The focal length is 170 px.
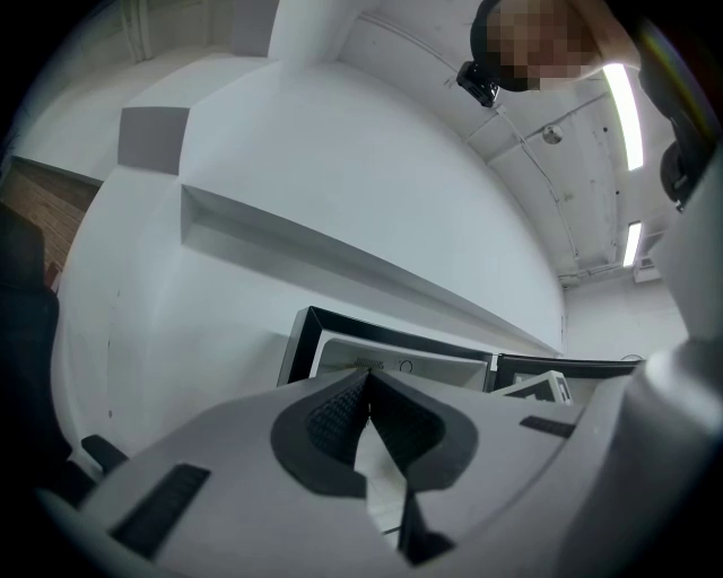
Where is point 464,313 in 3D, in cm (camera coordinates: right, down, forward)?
(63.5, 16.9, 97.5)

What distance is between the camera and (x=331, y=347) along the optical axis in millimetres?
396

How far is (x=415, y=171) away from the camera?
76.2cm

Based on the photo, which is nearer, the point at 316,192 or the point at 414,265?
the point at 316,192

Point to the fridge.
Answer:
(389,367)

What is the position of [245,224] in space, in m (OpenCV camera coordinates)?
(-0.446, -0.237, 0.549)

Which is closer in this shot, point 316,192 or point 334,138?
point 316,192

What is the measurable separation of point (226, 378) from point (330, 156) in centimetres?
91.2

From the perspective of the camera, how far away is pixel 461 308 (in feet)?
3.00

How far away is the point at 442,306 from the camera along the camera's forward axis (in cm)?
90.6

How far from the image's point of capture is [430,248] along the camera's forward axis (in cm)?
69.9

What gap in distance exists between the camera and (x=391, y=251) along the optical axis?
606mm

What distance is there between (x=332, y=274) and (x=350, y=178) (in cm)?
38.5

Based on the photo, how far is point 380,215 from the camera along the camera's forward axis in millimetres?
614

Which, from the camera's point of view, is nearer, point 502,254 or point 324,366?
point 324,366

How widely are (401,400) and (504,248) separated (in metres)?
1.51

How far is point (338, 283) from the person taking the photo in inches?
27.03

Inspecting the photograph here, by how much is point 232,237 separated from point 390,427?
0.73 metres
